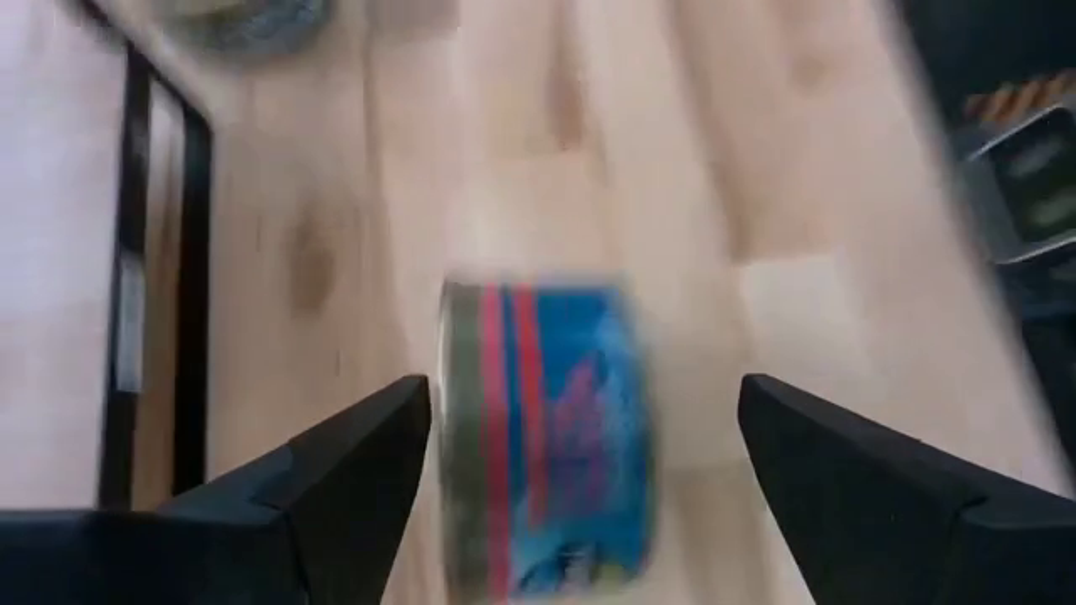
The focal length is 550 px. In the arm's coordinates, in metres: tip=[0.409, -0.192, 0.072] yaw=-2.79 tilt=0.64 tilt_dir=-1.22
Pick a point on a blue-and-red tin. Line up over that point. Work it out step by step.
Blue-and-red tin: at (542, 441)
Spot straight below the gripper: (589, 405)
Error right in the image ≈ -0.009 m
Error up in the image ≈ -0.007 m
Image right, in the arm's axes = (cos(yaw), sin(yaw)) = (cos(-2.79), sin(-2.79)) = (-0.939, -0.344)
Image up, in the arm's axes = (-sin(yaw), cos(yaw)) = (0.344, -0.939)
Move = error right × image right + error up × image up = -0.009 × (-0.939, -0.344) + (-0.007) × (0.344, -0.939) = (0.006, 0.010) m
New position = tip + move = (0.409, -0.192) + (0.006, 0.010) = (0.415, -0.182) m
Length of the move = √(0.006² + 0.010²) = 0.012 m
Lined up to begin with (within 0.02 m)? 0.012 < 0.02, so yes
